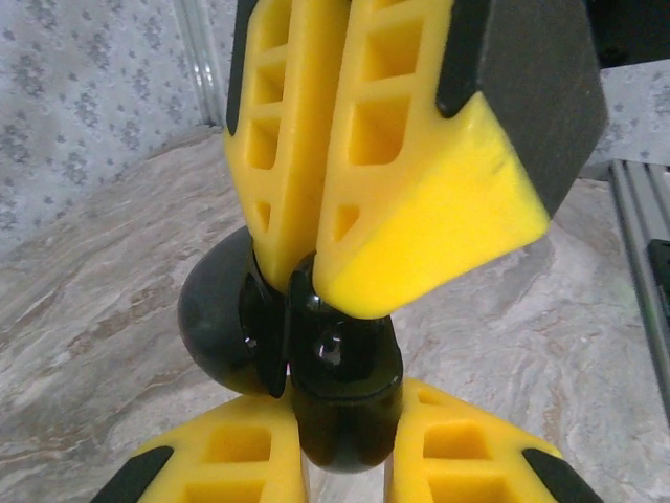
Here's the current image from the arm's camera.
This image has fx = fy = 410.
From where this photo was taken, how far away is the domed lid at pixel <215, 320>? Close to 6.7 cm.
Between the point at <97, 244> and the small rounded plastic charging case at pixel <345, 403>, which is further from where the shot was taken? That's the point at <97, 244>.
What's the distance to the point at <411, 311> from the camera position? 41.1 cm or so.
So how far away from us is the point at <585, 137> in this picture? 7.5 cm from the camera.
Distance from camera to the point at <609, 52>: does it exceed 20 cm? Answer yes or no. No.
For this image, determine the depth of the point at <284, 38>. 8.7 cm from the camera.
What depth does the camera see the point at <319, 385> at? The point at <319, 385> sits about 6.8 cm away.
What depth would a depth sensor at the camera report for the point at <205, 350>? Estimated at 6.7 cm.
